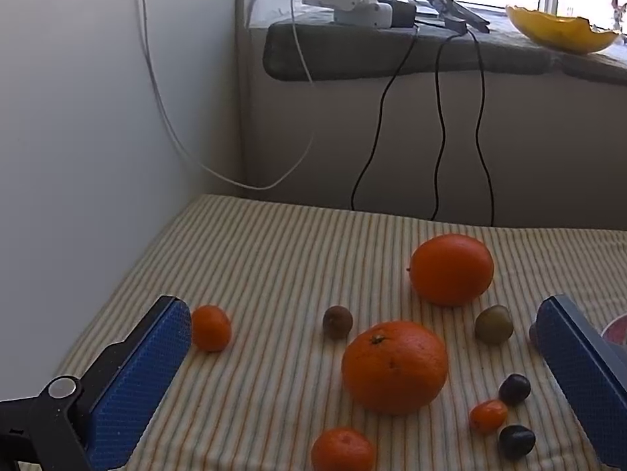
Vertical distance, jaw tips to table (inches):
7
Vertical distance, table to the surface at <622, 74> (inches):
7
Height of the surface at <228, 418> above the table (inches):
0
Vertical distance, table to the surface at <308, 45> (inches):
6
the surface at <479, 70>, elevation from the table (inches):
6
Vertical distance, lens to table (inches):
10
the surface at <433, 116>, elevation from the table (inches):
3
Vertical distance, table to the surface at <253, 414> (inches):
0
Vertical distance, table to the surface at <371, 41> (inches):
7
